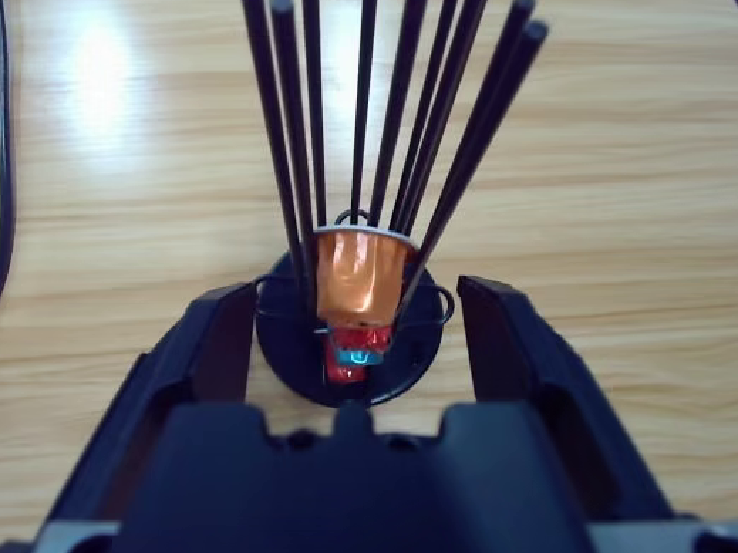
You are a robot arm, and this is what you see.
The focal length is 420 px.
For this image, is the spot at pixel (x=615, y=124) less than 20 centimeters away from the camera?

no

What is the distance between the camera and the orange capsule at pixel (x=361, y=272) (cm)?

Depth: 11.7 centimeters.

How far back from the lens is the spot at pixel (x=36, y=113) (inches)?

The spot at pixel (x=36, y=113) sits about 11.5 inches away.

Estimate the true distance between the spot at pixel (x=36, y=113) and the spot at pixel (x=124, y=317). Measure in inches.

6.8 inches or so.

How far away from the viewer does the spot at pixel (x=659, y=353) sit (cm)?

Close to 26.2 centimeters.

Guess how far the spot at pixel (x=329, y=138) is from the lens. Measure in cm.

30.6 centimeters from the camera.

